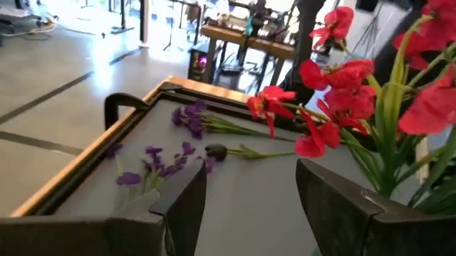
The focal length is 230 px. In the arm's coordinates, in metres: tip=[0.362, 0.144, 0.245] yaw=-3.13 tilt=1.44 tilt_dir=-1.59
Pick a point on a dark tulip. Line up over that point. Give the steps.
Dark tulip: pixel (216, 151)
Spot straight below the gripper: below the image
Gap right in the image ≈ -0.001 m
Gap up in the image ≈ 0.315 m
Image right, in the arm's axes = (cos(yaw), sin(yaw)) = (cos(-3.13), sin(-3.13)) = (-1.000, -0.012)
Image up, in the arm's axes = (-sin(yaw), cos(yaw)) = (0.012, -1.000)
Move = gap right * image right + gap up * image up = -0.001 * (-1.000, -0.012) + 0.315 * (0.012, -1.000) = (0.005, -0.315) m
Goal = tip + move = (0.362, 0.144) + (0.005, -0.315) = (0.367, -0.171) m
Length of the move = sqrt(0.005^2 + (-0.315)^2) = 0.315 m
Lined up before the move (within 0.02 m)? 0.315 >= 0.02, so no
